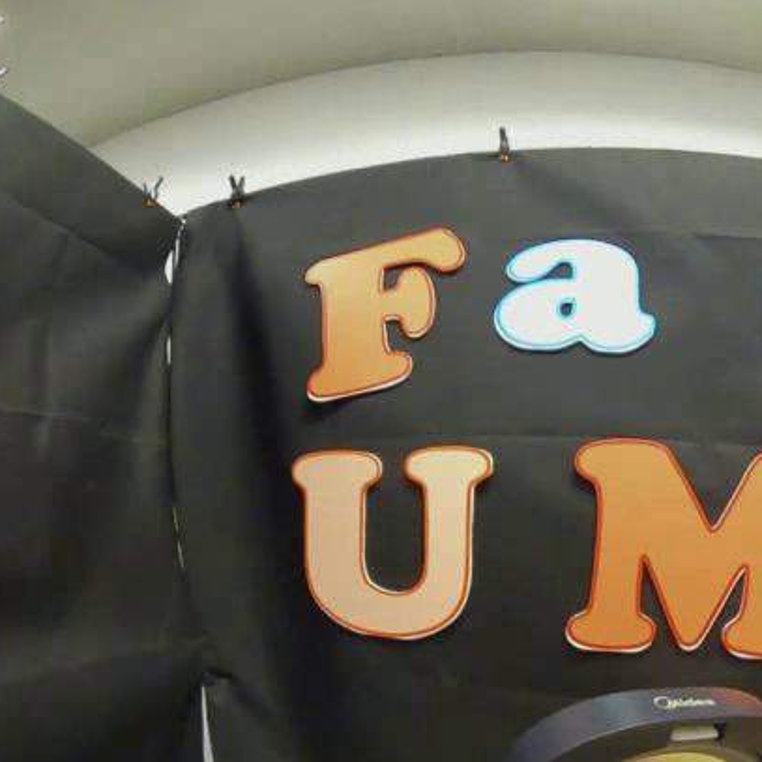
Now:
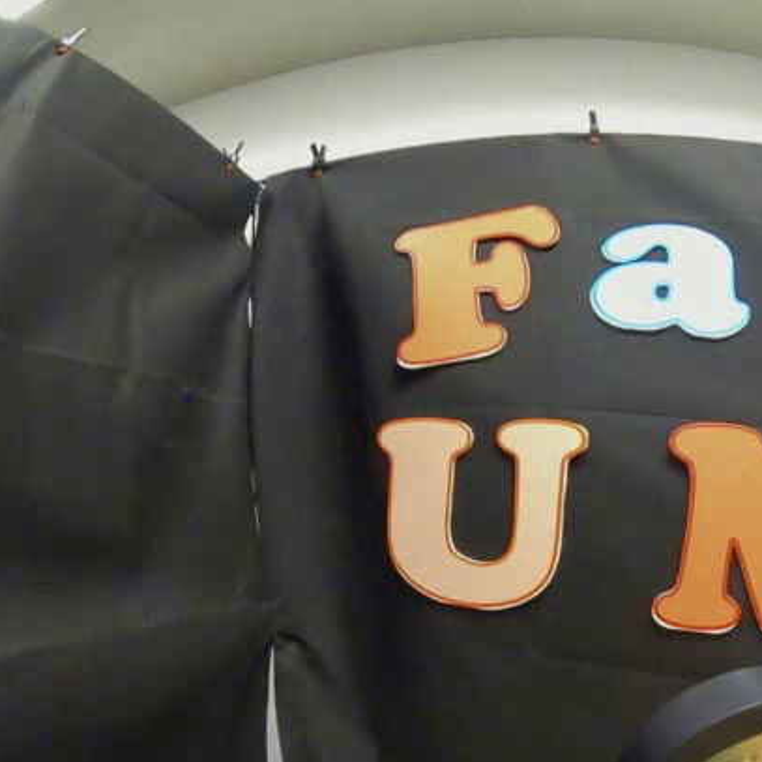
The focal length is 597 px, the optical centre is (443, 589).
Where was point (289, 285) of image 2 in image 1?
[207, 321]
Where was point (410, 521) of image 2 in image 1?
[326, 554]
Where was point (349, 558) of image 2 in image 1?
[272, 593]
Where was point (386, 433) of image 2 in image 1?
[299, 467]
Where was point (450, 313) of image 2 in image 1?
[357, 344]
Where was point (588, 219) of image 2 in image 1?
[494, 240]
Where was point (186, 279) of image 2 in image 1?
[103, 321]
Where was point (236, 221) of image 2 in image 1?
[156, 259]
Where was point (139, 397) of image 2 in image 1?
[57, 441]
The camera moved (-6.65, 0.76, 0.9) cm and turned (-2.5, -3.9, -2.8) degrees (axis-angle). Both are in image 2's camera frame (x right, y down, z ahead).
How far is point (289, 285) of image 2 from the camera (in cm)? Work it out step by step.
Match in image 1: (207, 321)
Lens distortion: too large to triangulate
Estimated depth ≈ 95.1 cm
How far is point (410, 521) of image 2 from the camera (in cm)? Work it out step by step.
Match in image 1: (326, 554)
Lens distortion: too large to triangulate
Estimated depth ≈ 92.5 cm
